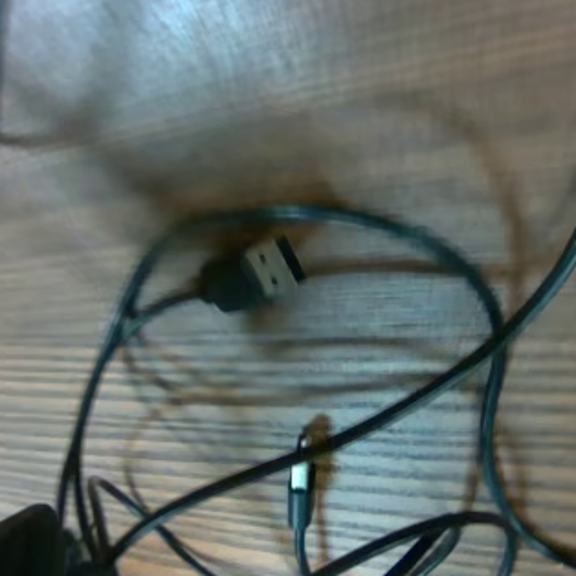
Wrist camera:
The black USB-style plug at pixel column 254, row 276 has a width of 1.5 centimeters.
